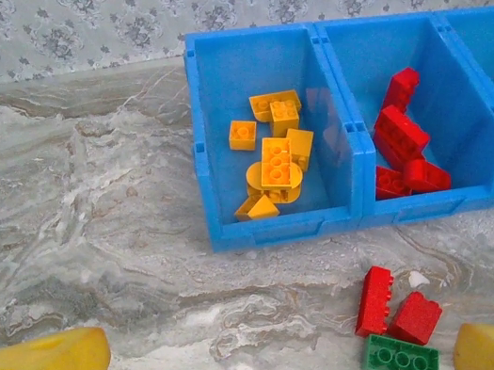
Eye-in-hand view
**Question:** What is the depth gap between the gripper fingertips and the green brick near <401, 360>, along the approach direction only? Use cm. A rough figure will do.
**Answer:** 18 cm.

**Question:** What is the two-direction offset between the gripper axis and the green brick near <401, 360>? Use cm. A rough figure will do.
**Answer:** 11 cm to the right, 20 cm down.

